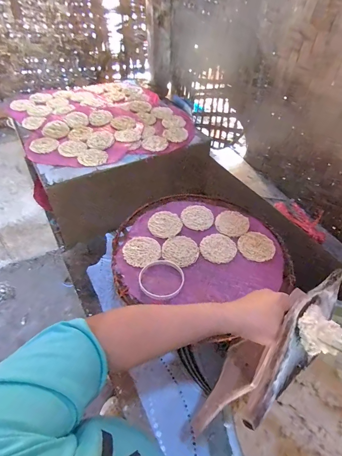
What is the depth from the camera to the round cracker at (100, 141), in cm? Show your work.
Edges: (86, 140), (114, 140)
True span parallel to the image plane ≈ 8.5 cm
Span in the image = 114 - 86 = 28 px
Focal length ≈ 280 px
Depth = focal length · true span / span in the image = 280 · 8.5 / 28 = 85.0 cm
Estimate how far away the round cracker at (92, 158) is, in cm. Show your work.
Edges: (76, 157), (107, 157)
True span parallel to the image plane ≈ 8.8 cm
Span in the image = 107 - 76 = 31 px
Depth = focal length · true span / span in the image = 280 · 8.8 / 31 = 79.5 cm
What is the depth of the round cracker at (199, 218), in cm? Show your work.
Edges: (180, 218), (214, 218)
True span parallel to the image plane ≈ 8.4 cm
Span in the image = 214 - 180 = 34 px
Depth = focal length · true span / span in the image = 280 · 8.4 / 34 = 69.2 cm
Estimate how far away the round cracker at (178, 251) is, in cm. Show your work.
Edges: (161, 251), (199, 251)
True span parallel to the image plane ≈ 8.3 cm
Span in the image = 199 - 161 = 38 px
Depth = focal length · true span / span in the image = 280 · 8.3 / 38 = 61.2 cm
